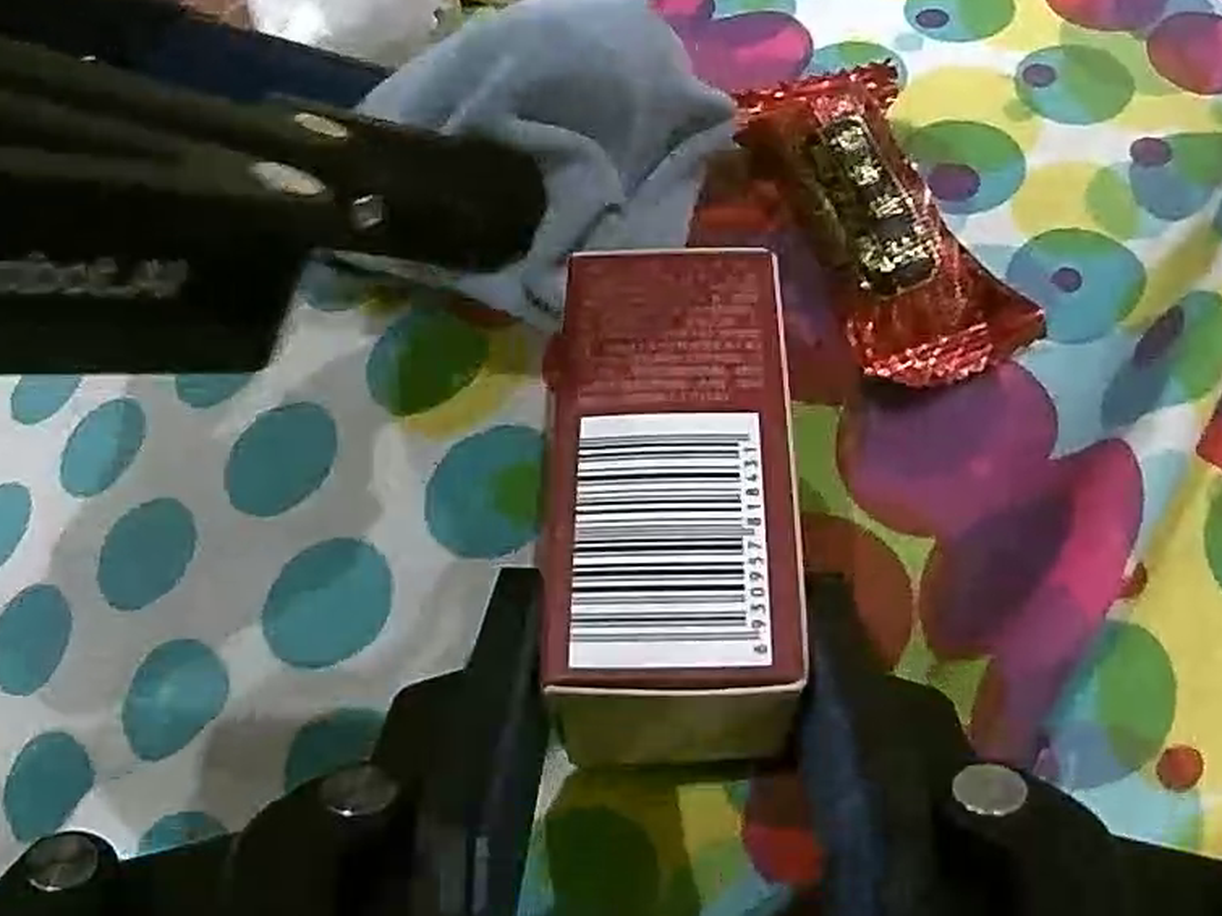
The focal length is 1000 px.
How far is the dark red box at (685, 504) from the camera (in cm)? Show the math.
Real span: about 2.8 cm
Opposite edges: (544, 513), (797, 497)
Span in the image = sqrt((797 - 544)^2 + (513 - 497)^2) = 254 px
Distance = focal length * real span / span in the image = 1000 * 2.8 / 254 = 11.0 cm
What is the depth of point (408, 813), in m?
0.078
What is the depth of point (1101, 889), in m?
0.063
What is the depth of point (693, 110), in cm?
15.8
